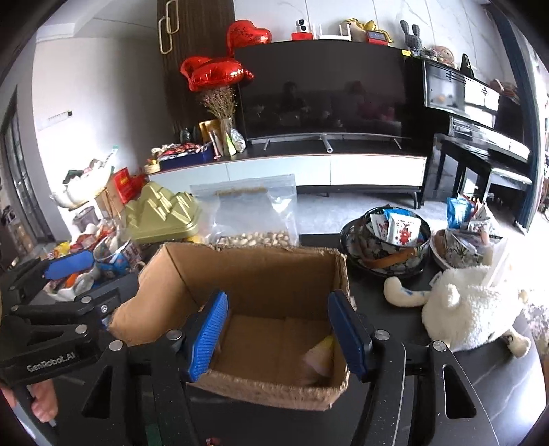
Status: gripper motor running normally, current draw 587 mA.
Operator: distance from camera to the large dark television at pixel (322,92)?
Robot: about 1.166 m
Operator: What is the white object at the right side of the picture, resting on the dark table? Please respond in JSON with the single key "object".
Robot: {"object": "plush toy"}
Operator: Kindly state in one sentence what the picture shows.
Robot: The picture shows a black and blue gripper positioned around an open cardboard box on a cluttered dark table in a furnished room.
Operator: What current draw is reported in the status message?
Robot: 587 mA
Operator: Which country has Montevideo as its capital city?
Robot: Uruguay
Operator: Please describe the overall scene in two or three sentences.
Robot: Black gripper fingers with blue pads extend over a dark table that holds an open cardboard box, baskets of packets and a white plush toy. Behind the table, a dark television stands on a black-topped cabinet with white drawer fronts. Red balloons and assorted small ornaments decorate the room.
